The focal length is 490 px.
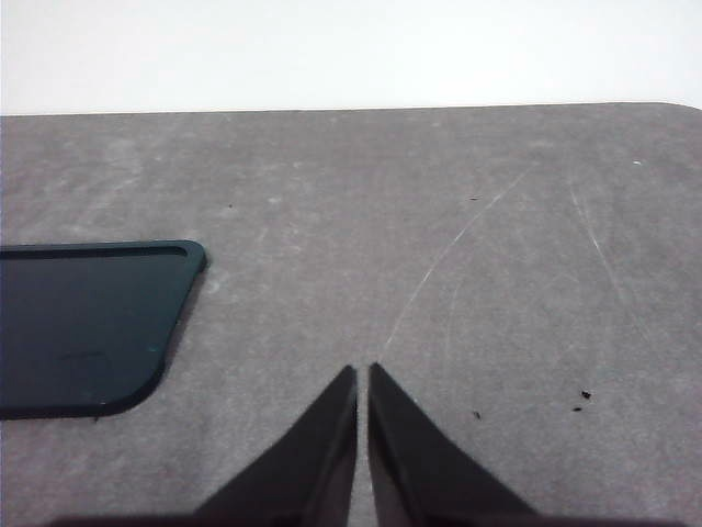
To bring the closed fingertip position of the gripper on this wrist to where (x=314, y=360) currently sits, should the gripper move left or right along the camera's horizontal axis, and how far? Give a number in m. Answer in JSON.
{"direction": "left", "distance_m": 0.027}

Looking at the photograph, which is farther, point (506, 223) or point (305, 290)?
point (506, 223)

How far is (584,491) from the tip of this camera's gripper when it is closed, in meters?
0.156

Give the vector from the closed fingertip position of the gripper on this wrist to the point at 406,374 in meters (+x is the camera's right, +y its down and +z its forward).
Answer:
(0.025, 0.034, 0.155)

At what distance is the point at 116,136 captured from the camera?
0.603m

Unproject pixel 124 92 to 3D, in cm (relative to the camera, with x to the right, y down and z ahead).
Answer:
(-31.6, -22.7, 66.7)

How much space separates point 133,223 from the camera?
1.391ft

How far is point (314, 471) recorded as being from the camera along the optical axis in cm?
7.6

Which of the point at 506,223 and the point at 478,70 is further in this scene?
the point at 478,70

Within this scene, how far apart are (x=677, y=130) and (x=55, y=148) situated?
74.7 centimetres

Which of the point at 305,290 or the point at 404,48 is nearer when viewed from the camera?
the point at 305,290

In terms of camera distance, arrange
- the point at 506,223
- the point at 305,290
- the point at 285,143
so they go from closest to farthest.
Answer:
the point at 305,290
the point at 506,223
the point at 285,143

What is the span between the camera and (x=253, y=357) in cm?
29.0

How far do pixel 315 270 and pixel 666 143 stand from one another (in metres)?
0.470

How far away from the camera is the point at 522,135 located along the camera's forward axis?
604 millimetres

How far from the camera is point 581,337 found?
0.998 ft

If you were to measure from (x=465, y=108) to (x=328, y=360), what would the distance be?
1.714ft

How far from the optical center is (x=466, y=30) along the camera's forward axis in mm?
644

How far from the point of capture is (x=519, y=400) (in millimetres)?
263

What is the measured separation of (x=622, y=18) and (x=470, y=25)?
19.9 cm

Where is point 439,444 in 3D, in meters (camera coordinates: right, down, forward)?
(0.013, 0.031, 0.084)

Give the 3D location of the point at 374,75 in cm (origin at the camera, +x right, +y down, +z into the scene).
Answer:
(2.0, -25.2, 66.8)

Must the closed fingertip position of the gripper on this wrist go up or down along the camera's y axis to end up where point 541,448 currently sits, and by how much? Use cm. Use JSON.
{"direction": "down", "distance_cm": 6.0}

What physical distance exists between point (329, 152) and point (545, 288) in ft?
1.010

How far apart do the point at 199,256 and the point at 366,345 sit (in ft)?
0.495

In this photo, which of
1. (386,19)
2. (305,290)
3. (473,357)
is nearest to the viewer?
(473,357)

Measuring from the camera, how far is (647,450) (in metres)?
0.237
